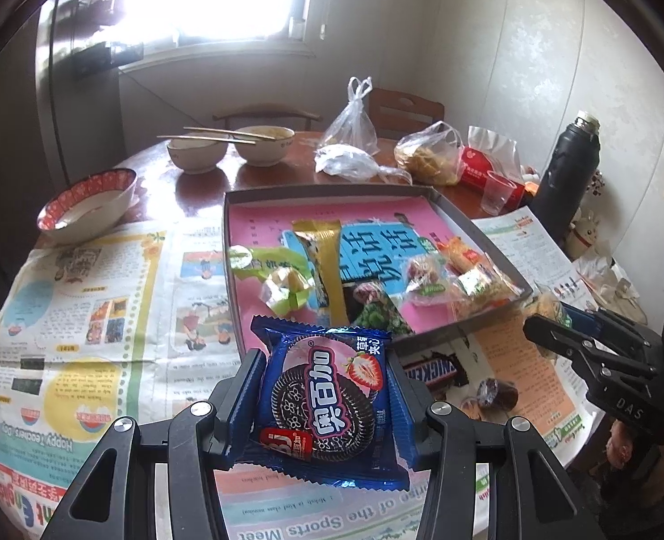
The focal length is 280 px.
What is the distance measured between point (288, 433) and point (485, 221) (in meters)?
0.483

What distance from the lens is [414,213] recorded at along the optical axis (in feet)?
1.231

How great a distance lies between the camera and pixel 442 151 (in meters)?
0.497

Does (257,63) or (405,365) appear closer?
(405,365)

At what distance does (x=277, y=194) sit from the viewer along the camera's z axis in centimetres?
32.5

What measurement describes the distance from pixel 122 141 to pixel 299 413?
54.82 inches

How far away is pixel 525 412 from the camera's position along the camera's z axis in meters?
0.182

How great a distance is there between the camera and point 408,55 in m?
1.114

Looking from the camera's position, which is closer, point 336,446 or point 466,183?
point 336,446

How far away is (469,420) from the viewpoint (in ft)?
0.222

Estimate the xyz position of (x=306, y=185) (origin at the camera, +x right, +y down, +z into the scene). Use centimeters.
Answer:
(-3.1, -10.6, 33.5)

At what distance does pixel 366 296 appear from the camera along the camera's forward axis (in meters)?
0.211

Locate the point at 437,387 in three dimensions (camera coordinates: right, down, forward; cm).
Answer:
(8.3, 9.1, 19.0)

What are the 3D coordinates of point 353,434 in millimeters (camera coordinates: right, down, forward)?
(8, 59, 87)

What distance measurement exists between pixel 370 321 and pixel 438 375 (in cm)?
6.8

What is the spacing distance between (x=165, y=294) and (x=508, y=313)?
0.351m

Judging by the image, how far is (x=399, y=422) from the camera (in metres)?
0.080

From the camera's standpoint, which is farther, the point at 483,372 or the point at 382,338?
the point at 483,372

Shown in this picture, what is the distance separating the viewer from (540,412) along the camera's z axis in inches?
7.13

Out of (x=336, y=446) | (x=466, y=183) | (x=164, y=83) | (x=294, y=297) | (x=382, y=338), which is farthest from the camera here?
(x=164, y=83)

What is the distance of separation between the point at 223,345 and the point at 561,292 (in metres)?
0.479

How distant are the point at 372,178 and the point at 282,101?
3.281 feet

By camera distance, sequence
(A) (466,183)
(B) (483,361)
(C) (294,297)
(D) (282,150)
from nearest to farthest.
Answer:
1. (C) (294,297)
2. (B) (483,361)
3. (D) (282,150)
4. (A) (466,183)
